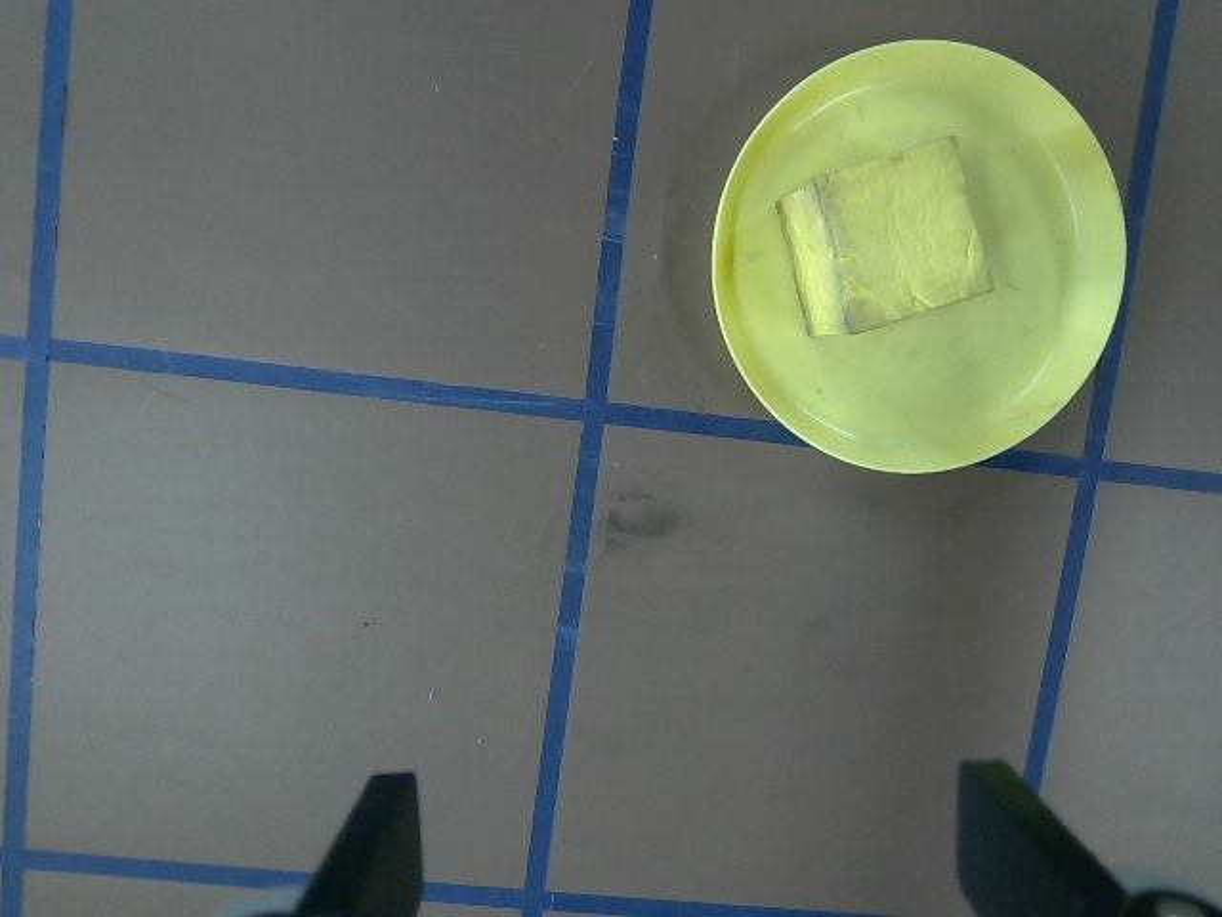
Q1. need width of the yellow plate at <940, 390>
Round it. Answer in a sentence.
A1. Side to side, the width of the yellow plate at <940, 390> is about 18 cm.

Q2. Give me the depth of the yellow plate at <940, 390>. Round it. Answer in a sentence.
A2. The distance between the lens and the yellow plate at <940, 390> is 41 cm.

